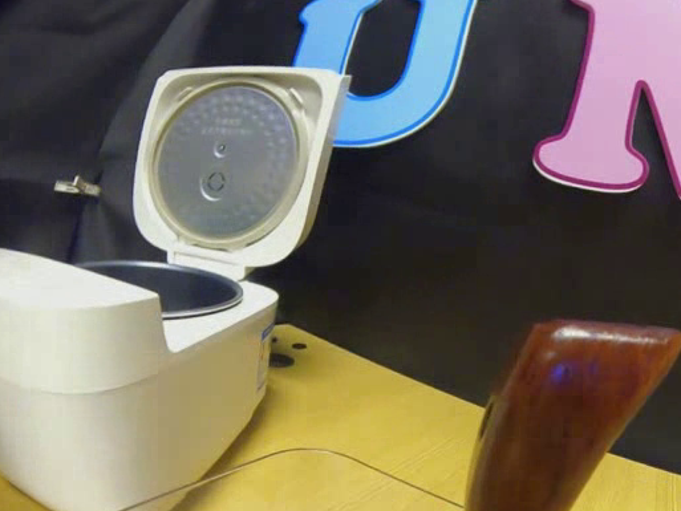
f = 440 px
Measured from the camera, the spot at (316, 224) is 0.63 m away.
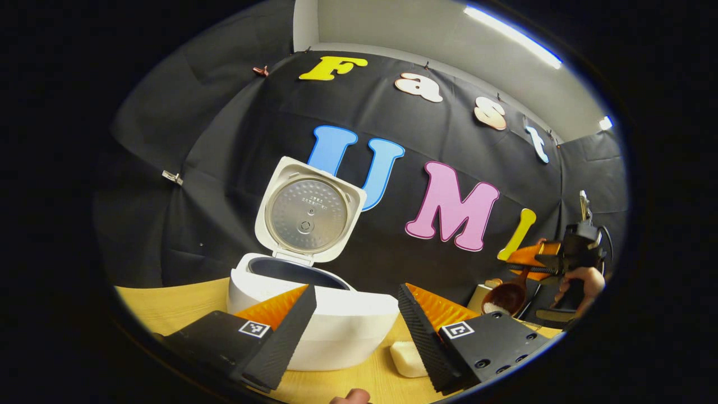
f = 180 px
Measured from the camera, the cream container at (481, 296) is 0.57 m away.
